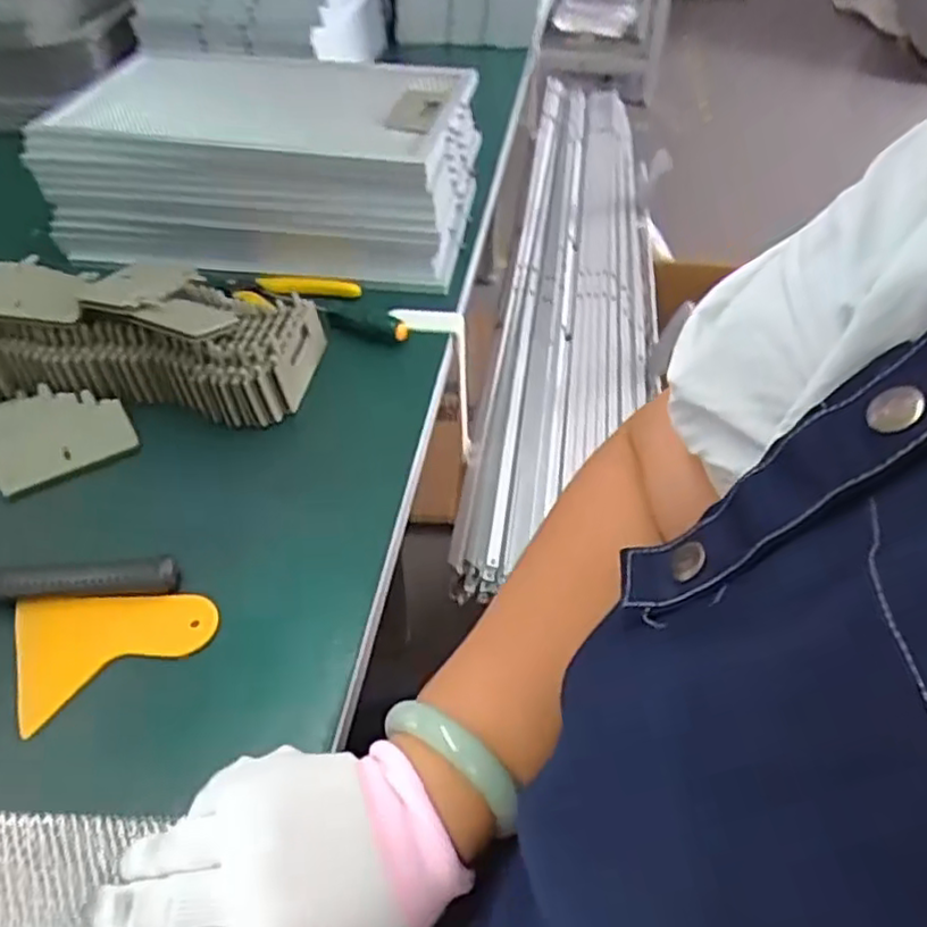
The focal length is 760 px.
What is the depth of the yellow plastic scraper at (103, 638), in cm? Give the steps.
Endpoints: (14, 630), (217, 630)
True span ≈ 10.9 cm
Span in the image = 217 − 14 = 203 px
Distance from the camera = focal length × true span / span in the image = 760 × 10.9 / 203 = 40.8 cm
